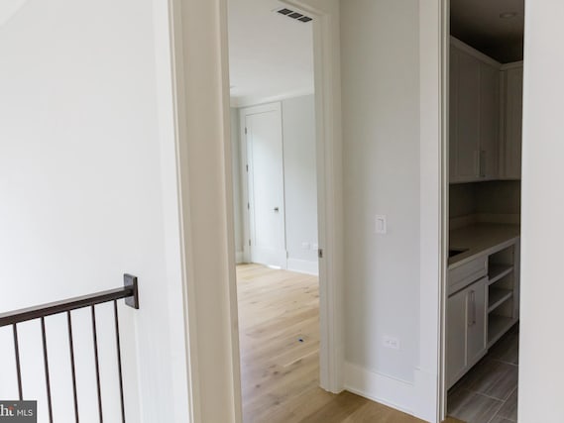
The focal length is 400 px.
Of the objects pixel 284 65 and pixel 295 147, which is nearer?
pixel 284 65

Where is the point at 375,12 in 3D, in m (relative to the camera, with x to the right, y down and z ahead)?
(0.56, -1.19, 2.41)

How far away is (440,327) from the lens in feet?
7.43

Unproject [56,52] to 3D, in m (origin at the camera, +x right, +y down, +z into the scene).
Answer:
(-1.30, -0.92, 2.33)

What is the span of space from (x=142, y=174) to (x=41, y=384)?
1.99 m

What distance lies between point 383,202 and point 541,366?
202cm

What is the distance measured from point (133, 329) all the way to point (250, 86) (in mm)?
4468

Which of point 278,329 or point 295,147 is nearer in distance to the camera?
point 278,329

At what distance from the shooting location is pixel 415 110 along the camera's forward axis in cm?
228

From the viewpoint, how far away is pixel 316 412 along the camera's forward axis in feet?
8.17

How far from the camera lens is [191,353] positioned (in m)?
1.49

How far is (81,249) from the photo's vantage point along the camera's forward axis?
2228 millimetres

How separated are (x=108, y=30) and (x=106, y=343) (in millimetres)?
1503

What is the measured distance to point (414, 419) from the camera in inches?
92.7

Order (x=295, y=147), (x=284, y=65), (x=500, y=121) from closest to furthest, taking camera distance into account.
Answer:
(x=500, y=121) → (x=284, y=65) → (x=295, y=147)

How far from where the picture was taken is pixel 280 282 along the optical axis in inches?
224

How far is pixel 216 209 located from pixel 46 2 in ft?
6.09

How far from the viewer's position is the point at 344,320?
2719 mm

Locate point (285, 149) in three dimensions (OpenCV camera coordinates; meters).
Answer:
(0.06, -0.97, 6.25)

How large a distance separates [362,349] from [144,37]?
2.20m

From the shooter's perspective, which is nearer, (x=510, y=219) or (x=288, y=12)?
(x=288, y=12)

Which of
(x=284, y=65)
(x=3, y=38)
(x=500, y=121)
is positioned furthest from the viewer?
(x=284, y=65)

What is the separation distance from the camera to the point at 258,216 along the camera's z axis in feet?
22.6
